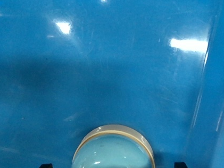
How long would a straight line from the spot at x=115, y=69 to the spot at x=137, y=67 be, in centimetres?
Approx. 1.6 centimetres.

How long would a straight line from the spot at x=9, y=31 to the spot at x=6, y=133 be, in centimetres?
Approx. 8.2 centimetres.

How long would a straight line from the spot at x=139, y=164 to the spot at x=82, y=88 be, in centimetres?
Approx. 7.1 centimetres.

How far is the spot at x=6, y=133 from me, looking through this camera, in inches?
Approx. 6.9 inches.

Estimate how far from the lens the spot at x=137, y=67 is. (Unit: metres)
Approx. 0.153 metres.

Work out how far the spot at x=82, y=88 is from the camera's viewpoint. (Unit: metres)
Approx. 0.161 metres.

